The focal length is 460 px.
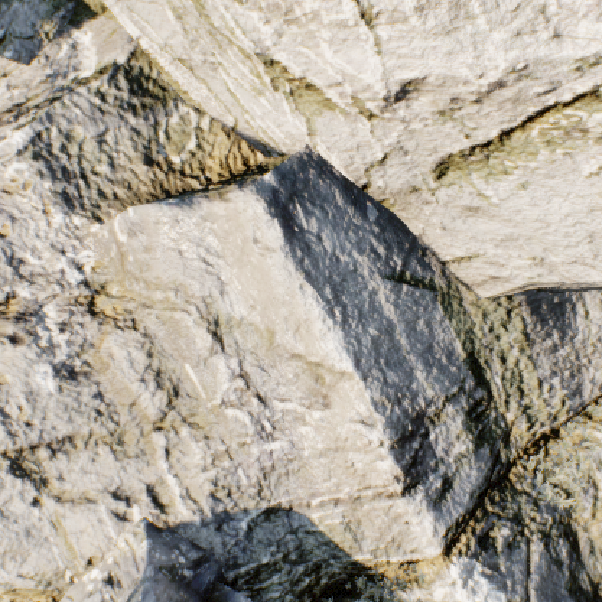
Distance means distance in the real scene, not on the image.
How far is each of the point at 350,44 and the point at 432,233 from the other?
247cm

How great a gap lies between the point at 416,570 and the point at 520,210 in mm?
4995

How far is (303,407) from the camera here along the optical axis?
19.3 ft

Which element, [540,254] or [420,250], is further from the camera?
[420,250]

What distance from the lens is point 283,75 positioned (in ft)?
15.5

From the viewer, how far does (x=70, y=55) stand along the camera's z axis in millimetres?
6436

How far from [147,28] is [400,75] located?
3113 mm

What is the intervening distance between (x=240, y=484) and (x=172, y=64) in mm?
5479

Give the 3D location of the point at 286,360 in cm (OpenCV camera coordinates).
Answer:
(-14, 73, 579)

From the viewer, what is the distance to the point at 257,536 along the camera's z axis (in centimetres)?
657

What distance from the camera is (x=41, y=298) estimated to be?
653 cm

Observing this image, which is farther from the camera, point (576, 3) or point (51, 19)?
point (51, 19)

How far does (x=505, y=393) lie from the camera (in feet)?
20.4

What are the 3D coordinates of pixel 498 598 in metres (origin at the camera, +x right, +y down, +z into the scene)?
(2.73, 4.07, 6.08)

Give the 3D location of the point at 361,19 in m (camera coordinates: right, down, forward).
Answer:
(0.54, -2.42, 3.92)

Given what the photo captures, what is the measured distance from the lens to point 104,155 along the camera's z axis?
6.30m

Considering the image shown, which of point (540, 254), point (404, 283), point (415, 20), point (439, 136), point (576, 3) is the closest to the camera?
point (576, 3)

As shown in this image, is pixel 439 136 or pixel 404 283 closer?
pixel 439 136

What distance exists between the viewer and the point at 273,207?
5385 millimetres

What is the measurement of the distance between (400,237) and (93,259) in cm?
405

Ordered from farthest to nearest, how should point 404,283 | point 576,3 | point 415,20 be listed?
point 404,283, point 415,20, point 576,3

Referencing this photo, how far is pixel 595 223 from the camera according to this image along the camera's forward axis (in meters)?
4.50

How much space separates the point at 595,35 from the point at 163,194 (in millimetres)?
5086
